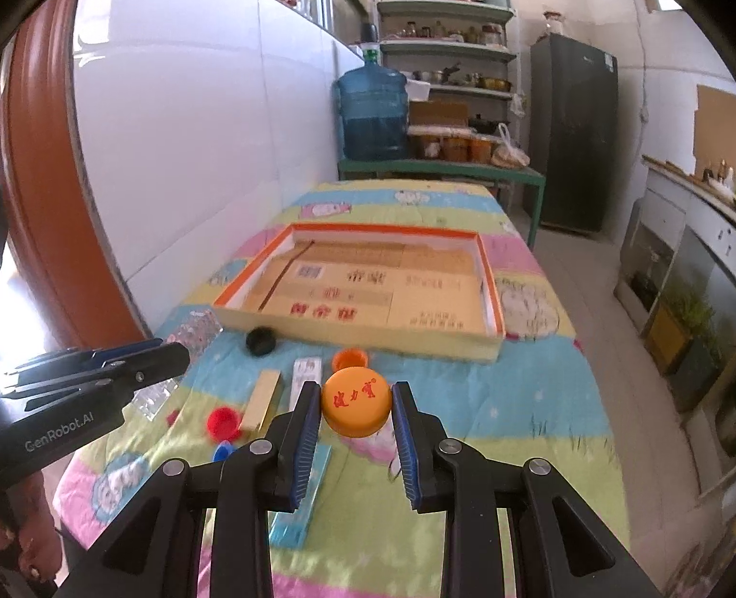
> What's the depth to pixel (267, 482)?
61 mm.
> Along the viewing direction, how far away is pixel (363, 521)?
150 mm.
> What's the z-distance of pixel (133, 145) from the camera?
238 mm.
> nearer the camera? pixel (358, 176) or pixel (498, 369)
Pixel (498, 369).
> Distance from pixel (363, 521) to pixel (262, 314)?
208 mm.
